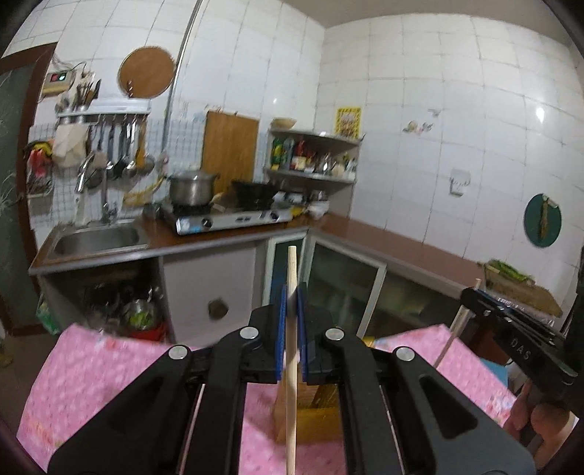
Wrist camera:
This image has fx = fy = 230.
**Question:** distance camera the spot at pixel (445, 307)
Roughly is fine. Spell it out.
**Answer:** ninety-one centimetres

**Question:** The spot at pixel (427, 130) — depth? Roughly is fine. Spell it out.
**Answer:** one hundred twenty-eight centimetres

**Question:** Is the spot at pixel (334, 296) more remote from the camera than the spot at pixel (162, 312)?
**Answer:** yes

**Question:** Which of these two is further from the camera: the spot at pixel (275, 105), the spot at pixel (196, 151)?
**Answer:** the spot at pixel (275, 105)

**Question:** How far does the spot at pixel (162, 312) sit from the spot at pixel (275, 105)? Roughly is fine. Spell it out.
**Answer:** one hundred sixty-eight centimetres

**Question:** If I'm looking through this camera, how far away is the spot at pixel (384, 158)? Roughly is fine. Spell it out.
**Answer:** one hundred fifty-seven centimetres

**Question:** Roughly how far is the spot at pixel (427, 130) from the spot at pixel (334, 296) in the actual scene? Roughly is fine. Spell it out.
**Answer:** one hundred thirty-four centimetres

